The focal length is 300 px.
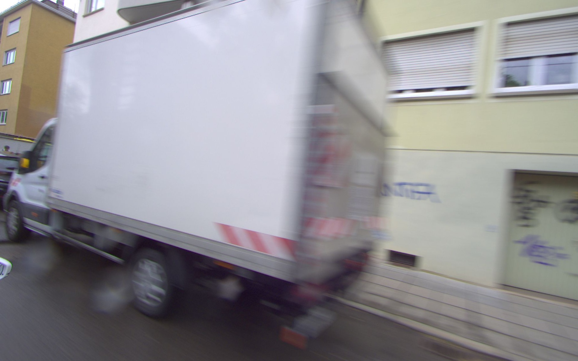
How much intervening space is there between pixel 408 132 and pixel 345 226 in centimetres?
498

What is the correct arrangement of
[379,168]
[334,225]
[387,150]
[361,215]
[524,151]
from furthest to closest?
[524,151], [387,150], [379,168], [361,215], [334,225]

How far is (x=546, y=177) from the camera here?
582cm

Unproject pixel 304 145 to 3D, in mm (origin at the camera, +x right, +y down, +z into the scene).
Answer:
(102, -305, 2179)

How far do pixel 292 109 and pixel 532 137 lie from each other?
5.73m

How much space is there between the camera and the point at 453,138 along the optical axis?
633 cm

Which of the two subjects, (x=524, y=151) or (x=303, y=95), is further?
(x=524, y=151)

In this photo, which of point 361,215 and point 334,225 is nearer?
point 334,225

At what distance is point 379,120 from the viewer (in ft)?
11.3

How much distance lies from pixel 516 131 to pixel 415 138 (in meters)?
1.82

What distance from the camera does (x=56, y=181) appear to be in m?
4.22

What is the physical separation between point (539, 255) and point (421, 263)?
6.97ft

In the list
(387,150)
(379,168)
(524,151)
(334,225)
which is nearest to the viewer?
(334,225)

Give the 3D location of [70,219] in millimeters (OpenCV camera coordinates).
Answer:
(-3528, 471, 4762)

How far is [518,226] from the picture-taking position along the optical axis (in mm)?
5996

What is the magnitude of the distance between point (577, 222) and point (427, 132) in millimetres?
3115

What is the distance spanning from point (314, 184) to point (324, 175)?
0.32 ft

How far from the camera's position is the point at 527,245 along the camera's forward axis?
589 centimetres

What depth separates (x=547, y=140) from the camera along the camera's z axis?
5565 millimetres

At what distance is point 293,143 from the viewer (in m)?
2.26

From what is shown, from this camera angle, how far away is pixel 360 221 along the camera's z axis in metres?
2.91

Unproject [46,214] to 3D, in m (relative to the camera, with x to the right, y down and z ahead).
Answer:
(-3.63, 0.37, 4.43)

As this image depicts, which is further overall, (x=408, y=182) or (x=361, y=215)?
(x=408, y=182)
